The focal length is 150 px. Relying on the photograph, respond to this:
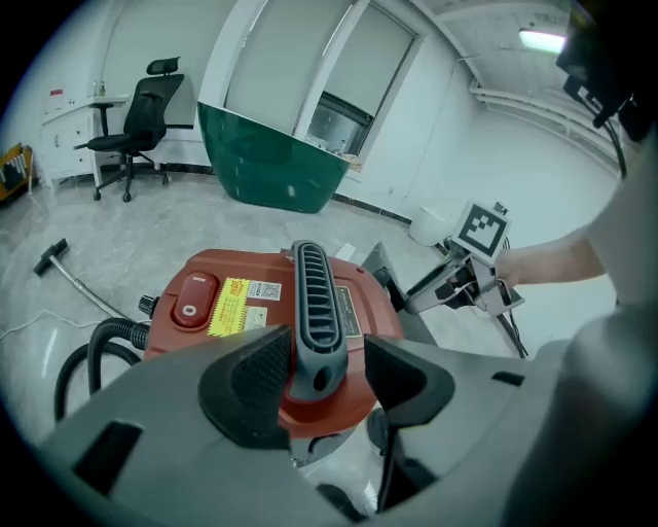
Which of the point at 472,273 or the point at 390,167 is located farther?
the point at 390,167

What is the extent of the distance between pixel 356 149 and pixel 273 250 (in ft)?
5.95

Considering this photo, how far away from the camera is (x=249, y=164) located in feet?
2.78

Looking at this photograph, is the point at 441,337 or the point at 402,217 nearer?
the point at 441,337

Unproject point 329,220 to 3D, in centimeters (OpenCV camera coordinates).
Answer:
(0.8, -36.0, 137.6)

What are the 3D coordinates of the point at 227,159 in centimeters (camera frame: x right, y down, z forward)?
(-64.9, -65.5, 79.2)

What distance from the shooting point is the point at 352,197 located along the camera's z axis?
1.97 metres

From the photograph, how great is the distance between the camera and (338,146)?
67.39 inches

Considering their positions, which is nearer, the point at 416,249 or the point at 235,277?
the point at 235,277

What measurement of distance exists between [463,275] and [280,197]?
1200mm

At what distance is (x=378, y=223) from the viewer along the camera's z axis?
1861 millimetres

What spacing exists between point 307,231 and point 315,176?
410 mm

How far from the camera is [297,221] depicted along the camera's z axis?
1.15m

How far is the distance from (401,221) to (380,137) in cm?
139.0

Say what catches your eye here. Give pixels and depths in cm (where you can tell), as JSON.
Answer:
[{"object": "office chair", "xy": [135, 112]}, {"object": "handle", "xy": [315, 300], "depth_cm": 10.7}, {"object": "green desk", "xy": [272, 166], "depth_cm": 90.4}]

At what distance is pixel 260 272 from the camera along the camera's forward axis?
164 millimetres

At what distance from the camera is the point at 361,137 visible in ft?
5.49

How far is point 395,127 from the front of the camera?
4.735 feet
